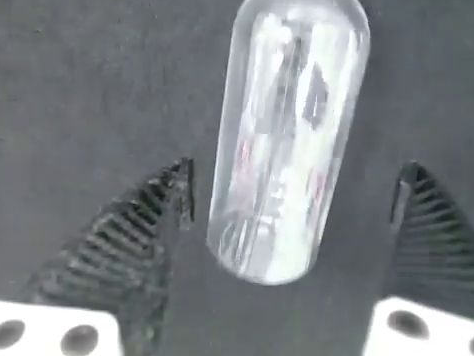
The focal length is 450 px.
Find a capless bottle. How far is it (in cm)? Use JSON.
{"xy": [292, 99], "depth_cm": 13.8}
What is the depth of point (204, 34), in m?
0.161
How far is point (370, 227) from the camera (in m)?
0.195
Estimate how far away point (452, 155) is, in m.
0.180
